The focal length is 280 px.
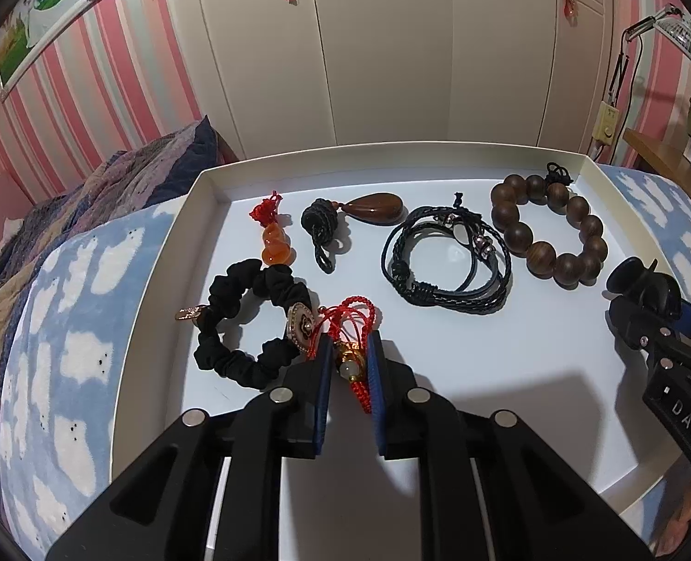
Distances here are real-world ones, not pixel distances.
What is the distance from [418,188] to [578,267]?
0.407 ft

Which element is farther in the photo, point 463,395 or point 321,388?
point 463,395

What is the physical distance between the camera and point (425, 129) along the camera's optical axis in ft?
2.784

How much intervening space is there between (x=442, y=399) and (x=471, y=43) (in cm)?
98.3

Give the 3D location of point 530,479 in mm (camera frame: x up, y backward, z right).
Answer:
(-46, -43, 42)

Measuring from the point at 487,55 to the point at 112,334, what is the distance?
3.519ft

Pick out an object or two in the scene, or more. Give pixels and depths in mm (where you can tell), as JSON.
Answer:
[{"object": "white tray", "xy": [395, 150], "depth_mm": 181}, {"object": "red cord charm", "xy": [348, 365]}, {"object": "brown teardrop pendant", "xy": [372, 208], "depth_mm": 173}, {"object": "black braided bracelet", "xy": [446, 264]}, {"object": "black scrunchie", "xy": [238, 365], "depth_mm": 118}, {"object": "orange gourd charm", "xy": [277, 250], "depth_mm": 164}]

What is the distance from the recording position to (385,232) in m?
0.173

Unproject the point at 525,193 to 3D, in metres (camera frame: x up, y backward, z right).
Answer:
(0.063, -0.170, 0.131)

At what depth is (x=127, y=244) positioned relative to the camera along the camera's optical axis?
196 mm

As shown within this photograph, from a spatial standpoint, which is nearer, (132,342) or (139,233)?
(132,342)

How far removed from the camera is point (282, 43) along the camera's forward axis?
57.8cm

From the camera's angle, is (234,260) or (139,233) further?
(139,233)

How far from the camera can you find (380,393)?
79 mm

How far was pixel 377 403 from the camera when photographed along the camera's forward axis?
0.252ft

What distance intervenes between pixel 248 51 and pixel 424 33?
51.1cm

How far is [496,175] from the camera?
0.193m

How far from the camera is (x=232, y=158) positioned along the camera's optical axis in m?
0.857
